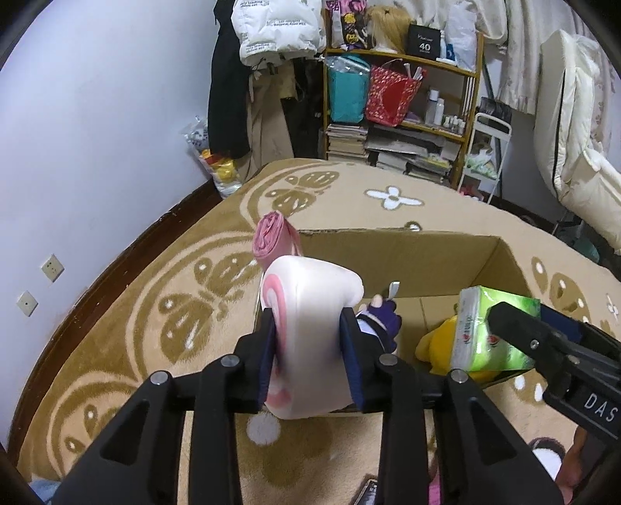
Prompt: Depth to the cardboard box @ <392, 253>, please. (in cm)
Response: about 22.1cm

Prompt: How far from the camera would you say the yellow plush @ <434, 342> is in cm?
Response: about 20.3cm

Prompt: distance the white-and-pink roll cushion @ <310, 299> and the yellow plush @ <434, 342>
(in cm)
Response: about 17.9cm

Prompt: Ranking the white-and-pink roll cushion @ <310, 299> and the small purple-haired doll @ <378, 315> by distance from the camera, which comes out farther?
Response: the small purple-haired doll

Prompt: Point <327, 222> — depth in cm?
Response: about 38.4cm

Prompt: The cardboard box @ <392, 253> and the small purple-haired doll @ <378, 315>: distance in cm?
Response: about 6.1cm

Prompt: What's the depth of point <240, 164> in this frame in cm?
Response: about 107.9cm

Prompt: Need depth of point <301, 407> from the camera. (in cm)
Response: about 9.8cm

